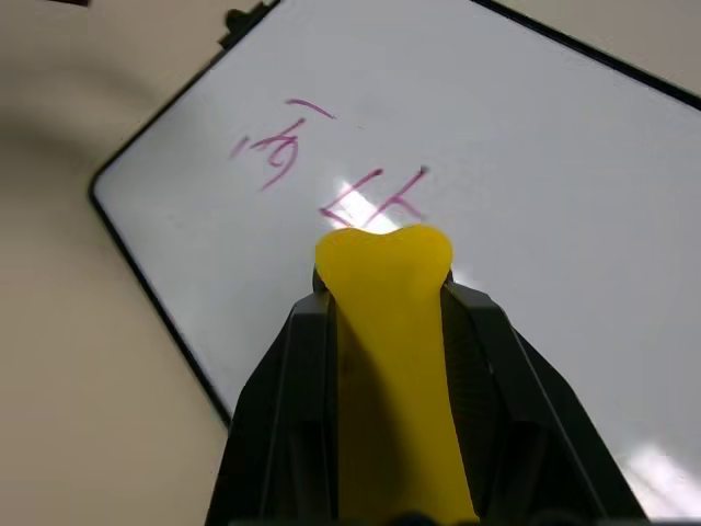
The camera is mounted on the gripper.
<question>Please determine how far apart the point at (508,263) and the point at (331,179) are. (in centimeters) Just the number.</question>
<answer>8</answer>
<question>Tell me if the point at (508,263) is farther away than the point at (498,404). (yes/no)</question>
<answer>yes</answer>
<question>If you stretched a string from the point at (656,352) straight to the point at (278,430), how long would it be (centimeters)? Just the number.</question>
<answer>13</answer>
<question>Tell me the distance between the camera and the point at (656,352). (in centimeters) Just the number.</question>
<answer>13</answer>
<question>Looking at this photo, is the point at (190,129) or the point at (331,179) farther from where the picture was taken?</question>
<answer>point at (190,129)</answer>
